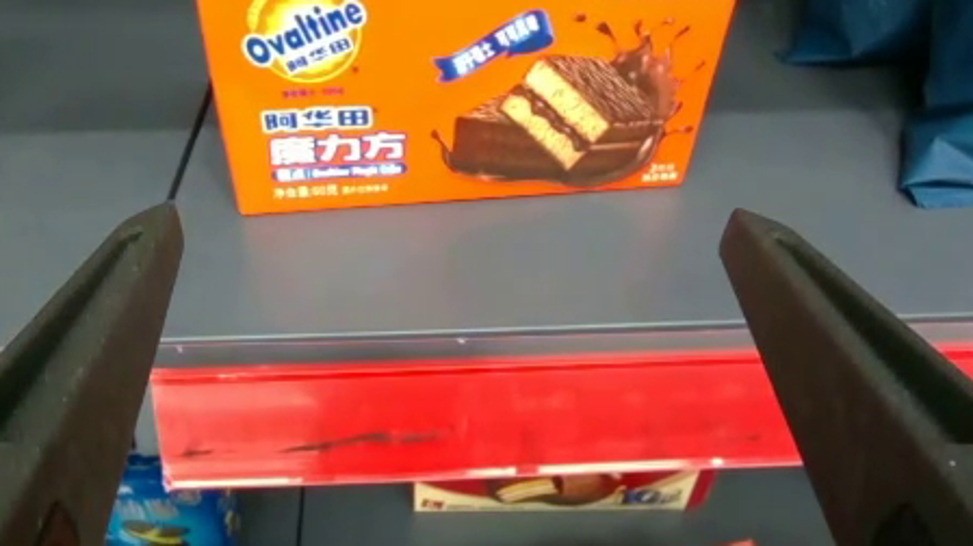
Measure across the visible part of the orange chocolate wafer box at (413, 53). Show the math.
True span ~ 17.5 cm
Edge pixels: (209, 64), (724, 38)
Span in the image = sqrt((724 - 209)**2 + (64 - 38)**2) = 516 px
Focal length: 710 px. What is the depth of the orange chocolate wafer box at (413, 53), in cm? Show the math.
Depth = focal length * true span / span in the image = 710 * 17.5 / 516 = 24.1 cm
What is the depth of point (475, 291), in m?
0.241
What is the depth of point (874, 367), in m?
0.086
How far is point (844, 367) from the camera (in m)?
0.089
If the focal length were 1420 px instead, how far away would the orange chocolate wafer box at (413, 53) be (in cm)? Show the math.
Depth = focal length * true span / span in the image = 1420 * 17.5 / 516 = 48.2 cm
